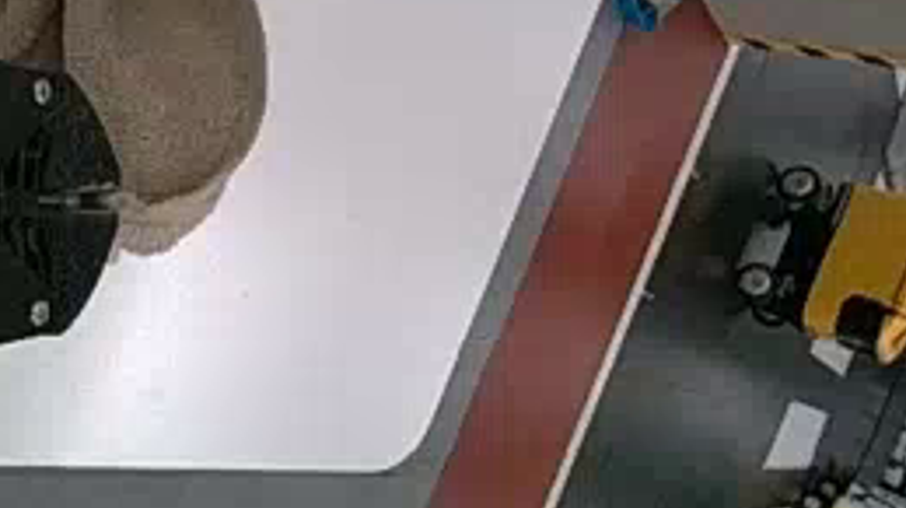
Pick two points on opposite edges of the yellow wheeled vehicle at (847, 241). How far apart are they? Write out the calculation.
True size ≈ 74.7 cm
Opposite edges: (815, 335), (866, 186)
Apparent size = √((866 - 815)² + (335 - 186)²) = 157 px
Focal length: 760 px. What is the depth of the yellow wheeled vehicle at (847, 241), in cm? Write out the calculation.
Depth = focal length · true size / apparent size = 760 · 74.7 / 157 = 361.6 cm
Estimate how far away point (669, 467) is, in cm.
395.6
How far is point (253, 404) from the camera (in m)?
0.43
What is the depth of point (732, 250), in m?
3.70
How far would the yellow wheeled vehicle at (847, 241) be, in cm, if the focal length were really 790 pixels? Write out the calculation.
Depth = focal length · true size / apparent size = 790 · 74.7 / 157 = 375.9 cm
